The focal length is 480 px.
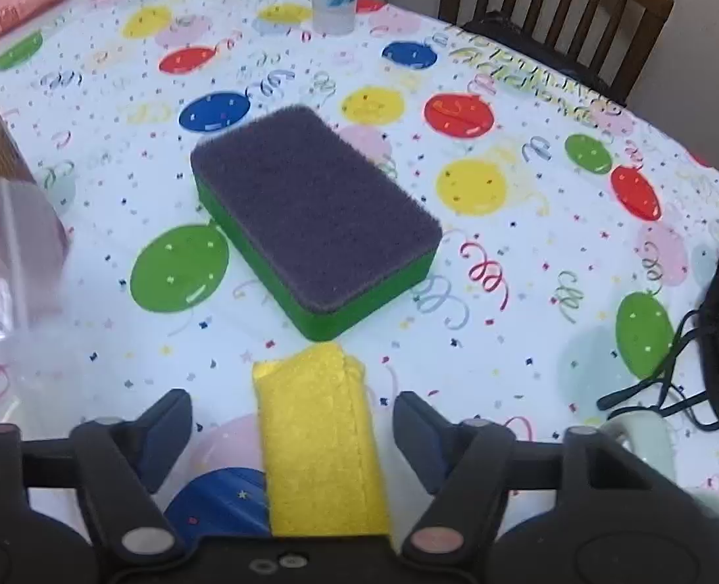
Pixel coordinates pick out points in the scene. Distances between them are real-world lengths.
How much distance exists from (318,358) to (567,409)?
0.111 metres

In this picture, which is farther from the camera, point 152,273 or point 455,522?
point 152,273

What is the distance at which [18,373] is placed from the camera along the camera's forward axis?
0.173 metres

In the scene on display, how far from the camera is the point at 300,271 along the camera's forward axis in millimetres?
183

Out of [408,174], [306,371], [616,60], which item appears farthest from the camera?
[616,60]

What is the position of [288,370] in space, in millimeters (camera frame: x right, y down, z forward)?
(-25, 28, 172)

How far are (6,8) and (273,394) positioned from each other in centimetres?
45.3

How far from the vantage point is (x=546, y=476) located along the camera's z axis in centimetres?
8.5

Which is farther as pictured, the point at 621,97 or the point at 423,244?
the point at 621,97

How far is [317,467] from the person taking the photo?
15.4 centimetres

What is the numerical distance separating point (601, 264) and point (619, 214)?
48mm

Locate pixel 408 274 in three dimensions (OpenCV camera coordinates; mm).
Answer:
(21, -7, 204)

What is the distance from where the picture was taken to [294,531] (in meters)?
0.144

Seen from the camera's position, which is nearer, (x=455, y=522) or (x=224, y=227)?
(x=455, y=522)

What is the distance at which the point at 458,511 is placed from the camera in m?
0.066

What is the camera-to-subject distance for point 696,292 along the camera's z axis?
0.786 ft

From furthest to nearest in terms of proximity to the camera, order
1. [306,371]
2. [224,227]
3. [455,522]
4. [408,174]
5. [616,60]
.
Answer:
[616,60], [408,174], [224,227], [306,371], [455,522]

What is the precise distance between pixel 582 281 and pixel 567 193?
62 millimetres

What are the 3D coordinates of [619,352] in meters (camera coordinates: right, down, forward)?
(0.126, 0.029, 0.212)

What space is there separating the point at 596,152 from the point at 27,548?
340 mm

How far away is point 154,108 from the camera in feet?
0.894

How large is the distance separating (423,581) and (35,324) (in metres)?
0.203

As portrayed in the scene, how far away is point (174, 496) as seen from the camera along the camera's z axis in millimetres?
158
